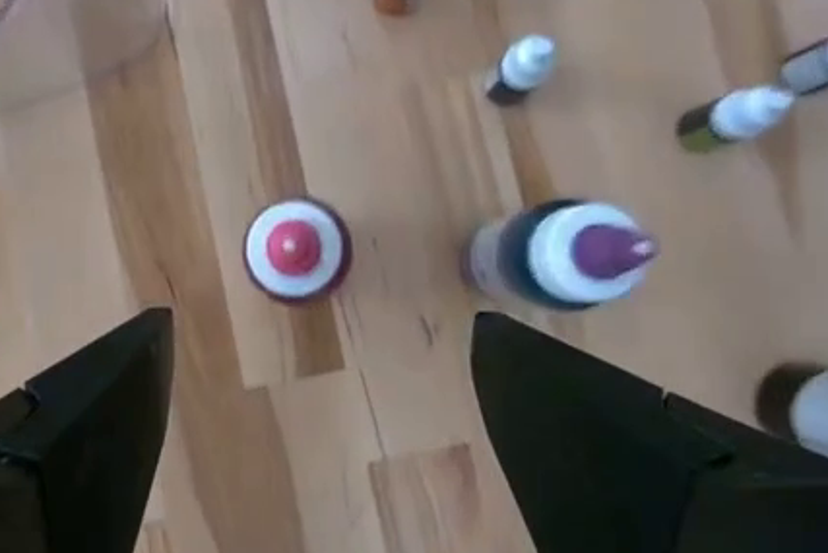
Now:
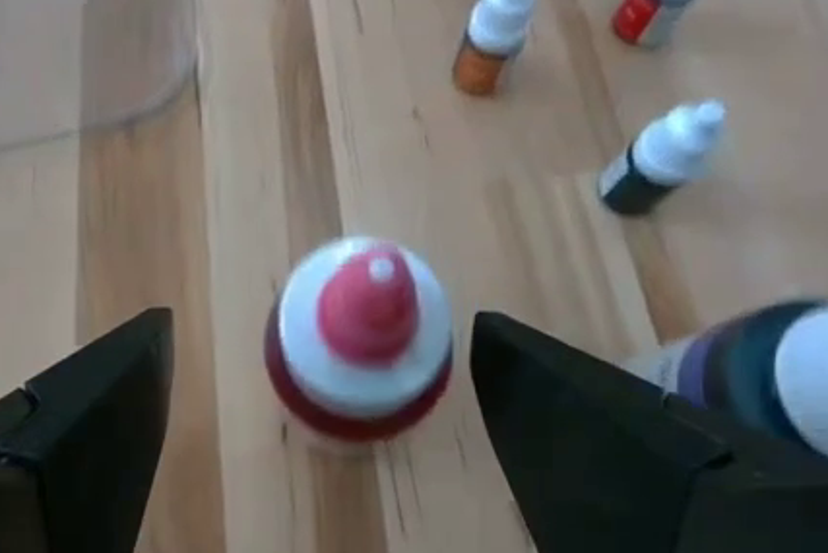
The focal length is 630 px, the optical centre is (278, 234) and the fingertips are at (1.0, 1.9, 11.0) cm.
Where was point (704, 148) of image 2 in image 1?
[542, 70]
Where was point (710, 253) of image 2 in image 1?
[563, 130]
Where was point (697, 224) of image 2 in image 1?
[555, 108]
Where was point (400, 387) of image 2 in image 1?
[317, 280]
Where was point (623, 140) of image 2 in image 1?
[502, 46]
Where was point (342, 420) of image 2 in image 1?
[288, 298]
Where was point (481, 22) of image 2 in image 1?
out of view
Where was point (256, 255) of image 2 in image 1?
[234, 161]
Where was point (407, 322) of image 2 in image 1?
[317, 258]
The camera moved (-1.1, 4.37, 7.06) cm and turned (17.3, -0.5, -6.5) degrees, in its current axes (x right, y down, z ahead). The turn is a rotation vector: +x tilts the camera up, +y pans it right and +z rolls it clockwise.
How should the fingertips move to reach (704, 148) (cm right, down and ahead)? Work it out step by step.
Match in image 1: (542, 70)
Lens distortion: small
With the camera's turn undone = (542, 70) rotated by (-17.3, 0.5, 6.5) degrees = (548, 294)
Parallax in x = 548 - 704 = -156 px
Pixels from centre = 548 - 278 = 270 px
Depth = (focal length * move right - pixels from centre * move ahead) / parallax = (630 * (-1.1) - 270 * 7.06) / (-156) = (-693 - 1906.2) / (-156) = -2599.2 / (-156) = 16.7 cm
Right of the camera = (x - centre x) * depth / focal length = (704 - 278) * 16.7 / 630 = 11.3 cm
Down from the camera = (y - centre y) * depth / focal length = (148 - 234) * 16.7 / 630 = -2.3 cm
From the fingertips = (right, down, depth) - fingertips = (11.3, -2.3, 16.7) - (1.0, 1.9, 11.0) = (10.3, -4.2, 5.7) cm
Is that point where the fingertips would close? no
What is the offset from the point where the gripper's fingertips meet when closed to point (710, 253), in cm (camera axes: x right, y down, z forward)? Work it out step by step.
Match in image 1: (563, 130)
Lens distortion: small
With the camera's turn undone = (563, 130) rotated by (-17.3, 0.5, 6.5) degrees = (570, 355)
Parallax in x = 570 - 710 = -140 px
Pixels from centre = 570 - 278 = 292 px
Depth = (focal length * move right - pixels from centre * move ahead) / parallax = (630 * (-1.1) - 292 * 7.06) / (-140) = (-693 - 2061.52) / (-140) = -2754.52 / (-140) = 19.7 cm
Right of the camera ≈ 13.7 cm
Down from the camera ≈ 0.6 cm
From the fingertips = (right, down, depth) - fingertips = (13.7, 0.6, 19.7) - (1.0, 1.9, 11.0) = (12.7, -1.3, 8.7) cm
Is that point where the fingertips would close? no
